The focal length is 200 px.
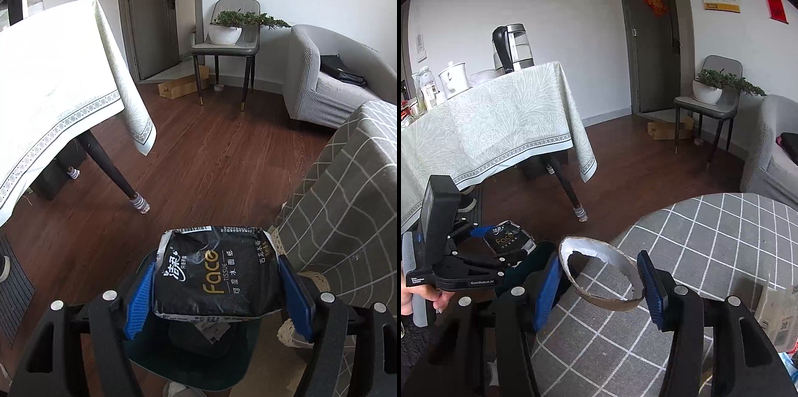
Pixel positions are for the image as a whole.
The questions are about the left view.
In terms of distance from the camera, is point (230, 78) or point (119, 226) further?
point (230, 78)

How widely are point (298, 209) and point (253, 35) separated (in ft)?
4.624

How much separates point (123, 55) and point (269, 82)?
1493mm

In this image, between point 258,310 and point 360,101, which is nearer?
point 258,310

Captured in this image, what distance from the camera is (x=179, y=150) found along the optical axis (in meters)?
0.973

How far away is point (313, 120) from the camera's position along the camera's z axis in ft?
2.901

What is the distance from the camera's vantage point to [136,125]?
0.444 metres

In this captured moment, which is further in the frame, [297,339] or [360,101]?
[360,101]

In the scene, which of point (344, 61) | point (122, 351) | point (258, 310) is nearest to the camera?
point (122, 351)

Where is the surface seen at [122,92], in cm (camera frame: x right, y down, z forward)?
(-17.1, -23.2, 37.2)

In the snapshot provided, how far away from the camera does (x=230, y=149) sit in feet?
3.086

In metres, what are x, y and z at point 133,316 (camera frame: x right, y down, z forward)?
(-0.029, 0.048, 0.070)

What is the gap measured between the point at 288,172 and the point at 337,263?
0.695 metres

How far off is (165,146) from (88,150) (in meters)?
0.559

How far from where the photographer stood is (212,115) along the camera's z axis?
1.183 metres

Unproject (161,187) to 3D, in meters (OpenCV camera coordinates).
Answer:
(-0.158, -0.047, 0.825)

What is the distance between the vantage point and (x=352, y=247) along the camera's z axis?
160 mm

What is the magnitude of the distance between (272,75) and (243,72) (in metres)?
0.243

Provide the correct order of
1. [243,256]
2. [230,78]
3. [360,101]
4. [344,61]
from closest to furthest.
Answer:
1. [243,256]
2. [360,101]
3. [344,61]
4. [230,78]

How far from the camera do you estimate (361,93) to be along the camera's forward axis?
66.4 cm

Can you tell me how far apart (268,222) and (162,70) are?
2.348 m

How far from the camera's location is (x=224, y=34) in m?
0.935

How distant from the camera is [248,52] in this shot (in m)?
0.902
